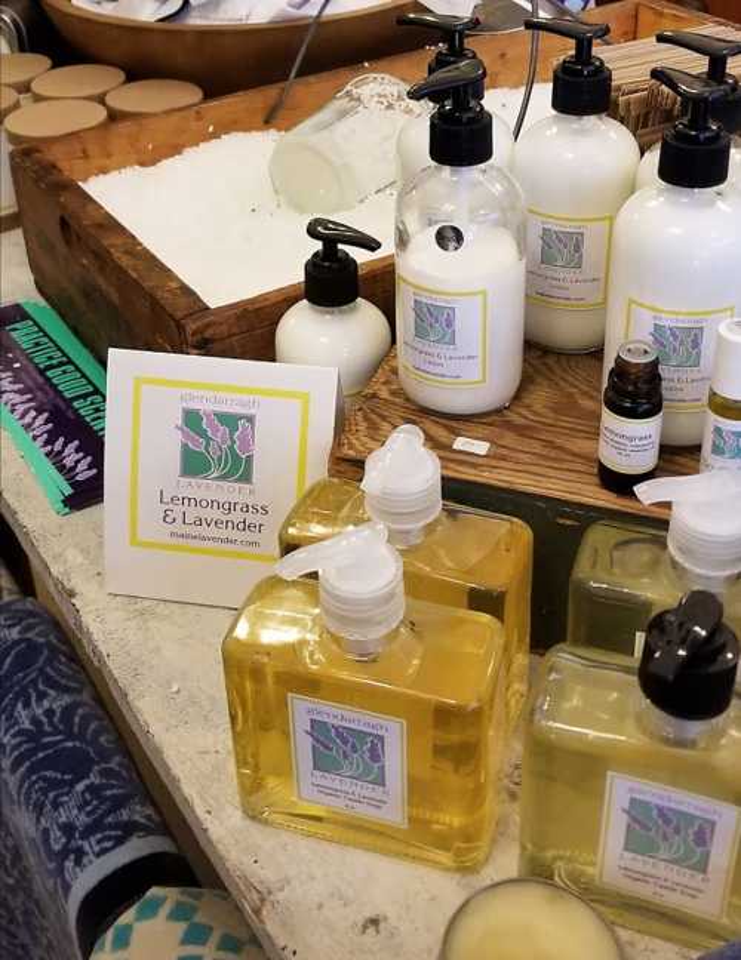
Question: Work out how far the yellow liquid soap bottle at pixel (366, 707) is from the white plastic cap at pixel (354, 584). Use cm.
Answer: Straight line: 5.9 centimeters.

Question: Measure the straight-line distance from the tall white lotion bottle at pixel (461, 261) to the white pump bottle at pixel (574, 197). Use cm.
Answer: Approximately 7.4 centimeters.

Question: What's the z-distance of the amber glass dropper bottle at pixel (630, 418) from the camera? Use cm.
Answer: It's 84.2 centimeters away.

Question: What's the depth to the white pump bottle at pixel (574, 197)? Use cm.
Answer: Around 91.4 centimeters.

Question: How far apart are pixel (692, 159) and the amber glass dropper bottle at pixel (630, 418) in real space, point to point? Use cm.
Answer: The distance is about 12.1 centimeters.

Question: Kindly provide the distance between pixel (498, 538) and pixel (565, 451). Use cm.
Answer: Best guess: 7.1 centimeters.

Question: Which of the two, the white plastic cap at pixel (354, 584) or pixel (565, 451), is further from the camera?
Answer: I think pixel (565, 451).

